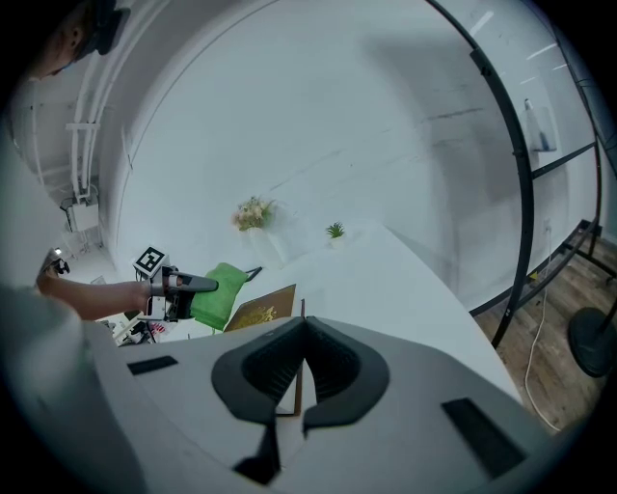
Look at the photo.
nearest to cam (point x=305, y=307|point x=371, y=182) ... point x=305, y=307
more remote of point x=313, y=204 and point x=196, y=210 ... point x=196, y=210
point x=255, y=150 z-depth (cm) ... 52.6
